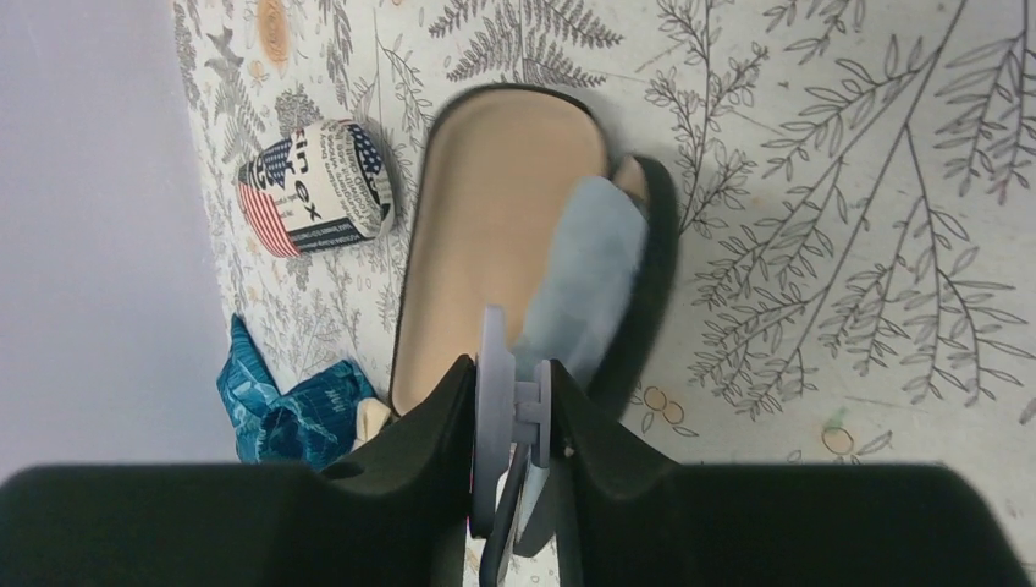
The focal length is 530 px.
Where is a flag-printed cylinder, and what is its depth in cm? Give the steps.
Pixel: (314, 188)
Edge pixels: (295, 131), (331, 246)
Size in pixels = sqrt((331 - 295)^2 + (246 - 131)^2) = 121 px
Real size: about 5.7 cm
Distance = focal length * real size / size in pixels = 530 * 5.7 / 121 = 25.0 cm
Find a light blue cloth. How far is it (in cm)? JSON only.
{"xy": [580, 300], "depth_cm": 15.0}
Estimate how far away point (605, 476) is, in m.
0.07
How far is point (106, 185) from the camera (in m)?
0.45
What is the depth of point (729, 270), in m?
0.15
